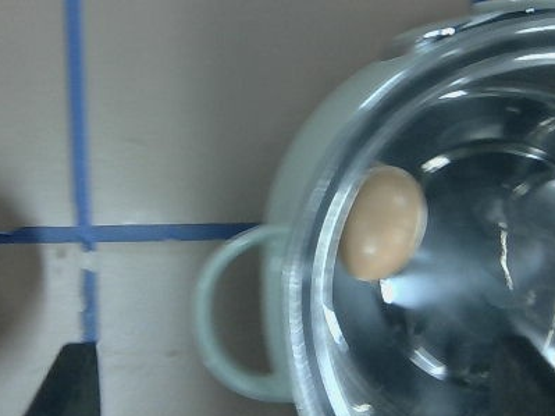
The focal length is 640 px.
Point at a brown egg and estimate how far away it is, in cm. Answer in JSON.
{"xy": [383, 230], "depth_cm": 33.3}
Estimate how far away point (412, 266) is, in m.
0.378
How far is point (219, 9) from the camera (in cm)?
41.8
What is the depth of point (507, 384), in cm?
13.9
